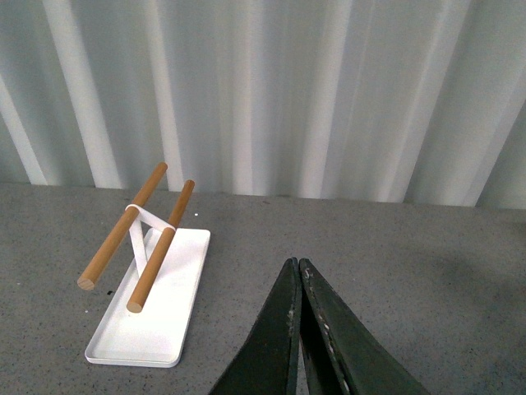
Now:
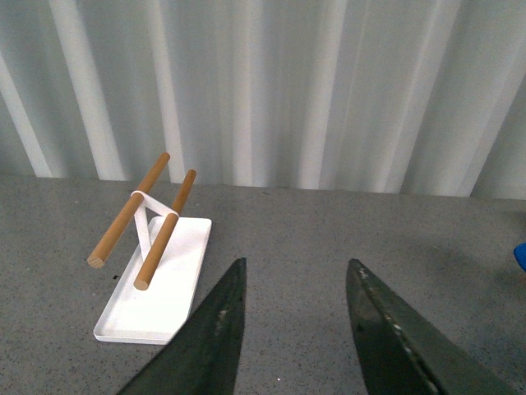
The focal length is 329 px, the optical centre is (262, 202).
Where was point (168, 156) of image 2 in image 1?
[166, 166]
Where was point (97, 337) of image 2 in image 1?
[88, 359]
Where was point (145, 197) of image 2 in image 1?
[141, 210]
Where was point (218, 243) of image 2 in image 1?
[217, 255]
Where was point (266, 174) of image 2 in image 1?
[267, 183]
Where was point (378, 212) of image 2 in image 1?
[382, 223]
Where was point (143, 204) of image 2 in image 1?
[138, 218]
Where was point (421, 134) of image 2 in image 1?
[426, 143]
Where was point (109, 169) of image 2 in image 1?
[106, 176]
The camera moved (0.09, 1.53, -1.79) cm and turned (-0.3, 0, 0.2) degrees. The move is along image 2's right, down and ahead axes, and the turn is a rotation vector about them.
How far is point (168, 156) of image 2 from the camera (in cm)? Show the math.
Same point in image 1: (166, 166)
Lens distortion: small
Without the rotation = (166, 166) rotated by (0.3, 0, -0.2) degrees = (166, 165)
Disparity in y = 165 - 156 = 9 px, too small to triangulate
Depth by eye ≈ 50.6 cm
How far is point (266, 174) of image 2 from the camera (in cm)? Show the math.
Same point in image 1: (267, 183)
Lens distortion: small
Without the rotation = (267, 183) rotated by (0.3, 0, -0.2) degrees = (267, 181)
Disparity in y = 181 - 174 = 7 px, too small to triangulate
Depth by eye ≈ 69.1 cm
